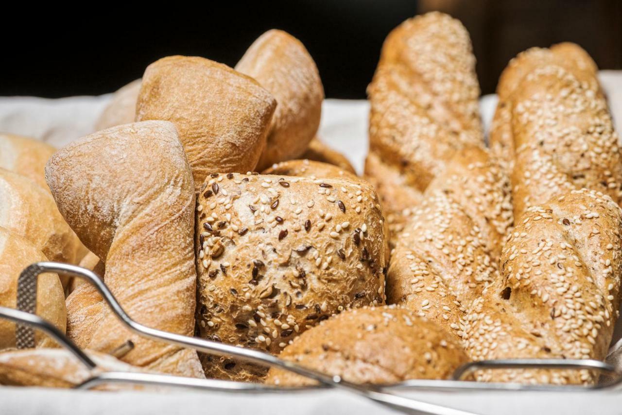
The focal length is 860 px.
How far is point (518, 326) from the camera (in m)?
0.35
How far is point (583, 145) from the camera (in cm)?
43.1
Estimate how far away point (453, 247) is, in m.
0.41
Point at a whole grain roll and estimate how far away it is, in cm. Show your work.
Pixel: (283, 259)
Edge pixels: (199, 324), (372, 190)
Span in the image = √((372 − 199)² + (324 − 190)²) = 219 px
True span ≈ 9.0 cm
Distance from the camera = focal length × true span / span in the image = 860 × 9.0 / 219 = 35.3 cm
